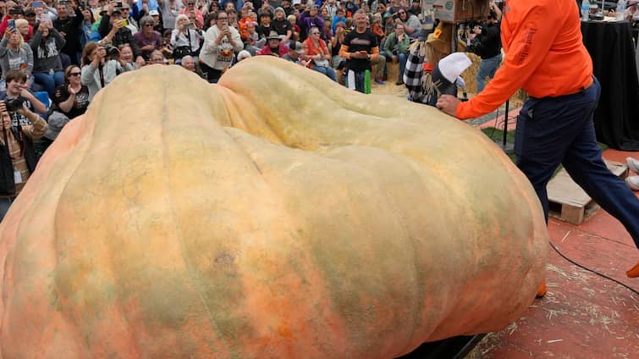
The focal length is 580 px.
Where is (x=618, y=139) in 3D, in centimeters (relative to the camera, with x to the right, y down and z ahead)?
(363, -49, 692)

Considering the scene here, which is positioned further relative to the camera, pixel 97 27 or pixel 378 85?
pixel 378 85

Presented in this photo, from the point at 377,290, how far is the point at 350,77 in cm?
959

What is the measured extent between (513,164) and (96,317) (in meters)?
1.90

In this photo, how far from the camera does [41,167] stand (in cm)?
266

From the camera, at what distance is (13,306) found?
1922 millimetres

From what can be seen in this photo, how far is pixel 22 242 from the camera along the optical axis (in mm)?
1991

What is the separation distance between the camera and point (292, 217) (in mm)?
1882

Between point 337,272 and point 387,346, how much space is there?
400 millimetres

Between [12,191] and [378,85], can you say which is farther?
[378,85]

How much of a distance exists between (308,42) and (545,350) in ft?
28.1

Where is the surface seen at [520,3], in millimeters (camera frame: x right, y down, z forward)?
(1032, -899, 2912)

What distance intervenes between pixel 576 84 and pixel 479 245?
1412mm

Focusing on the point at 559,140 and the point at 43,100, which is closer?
the point at 559,140

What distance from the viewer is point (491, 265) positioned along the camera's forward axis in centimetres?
226

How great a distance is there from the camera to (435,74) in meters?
6.23

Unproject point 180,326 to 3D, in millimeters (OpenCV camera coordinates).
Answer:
(-412, 436, 1759)

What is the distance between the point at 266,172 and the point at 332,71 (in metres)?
8.66

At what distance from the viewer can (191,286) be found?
69.7 inches

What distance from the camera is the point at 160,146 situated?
202cm

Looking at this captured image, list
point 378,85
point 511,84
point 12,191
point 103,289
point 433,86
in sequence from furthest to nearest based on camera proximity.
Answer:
1. point 378,85
2. point 433,86
3. point 12,191
4. point 511,84
5. point 103,289

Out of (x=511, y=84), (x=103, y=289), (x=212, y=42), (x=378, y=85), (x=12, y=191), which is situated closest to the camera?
(x=103, y=289)

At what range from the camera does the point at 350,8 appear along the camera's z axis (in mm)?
18090
